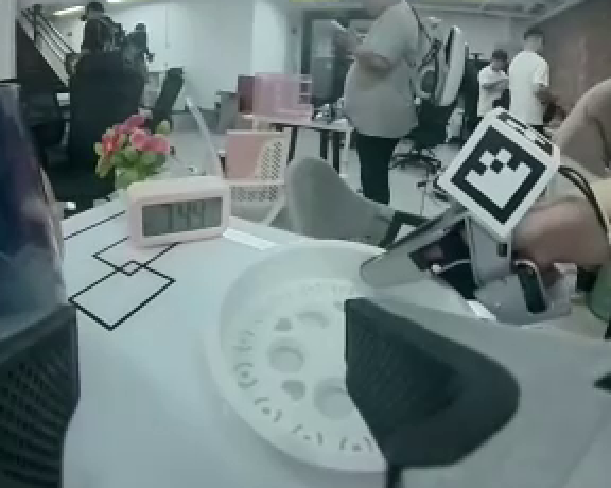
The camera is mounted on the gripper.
The z-distance from the camera to the spot at (x=497, y=15) is 4.55 m.
The spot at (x=81, y=168) appears at a camera distance of 1.47 m.
The distance from the camera to the spot at (x=234, y=136) is 1.21 m.
The 3D distance between the spot at (x=81, y=168) and the spot at (x=295, y=340) comes to 1.77 m.
Seen from the camera, the spot at (x=289, y=310) lies at a depth of 0.30 m.
In this image, the depth of the spot at (x=68, y=189) is roughly 1.25 m.
The spot at (x=344, y=126) is more remote from the camera than the spot at (x=295, y=340) by 1.48 m.
